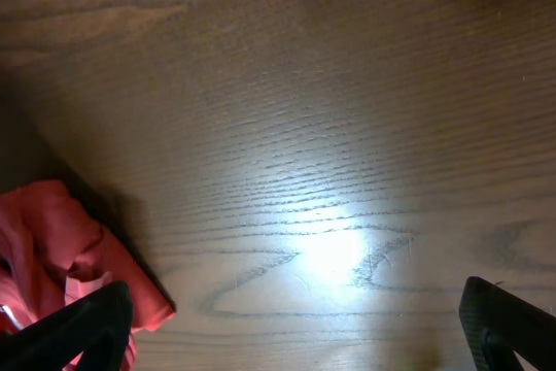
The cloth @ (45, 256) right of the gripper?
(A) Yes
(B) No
B
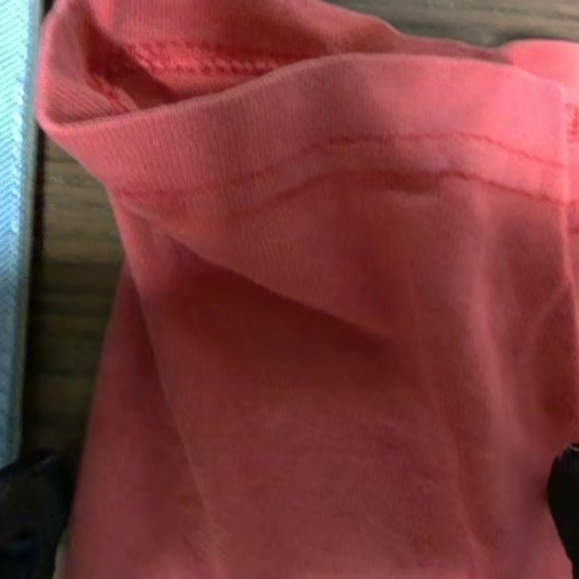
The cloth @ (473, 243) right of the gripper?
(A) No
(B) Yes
B
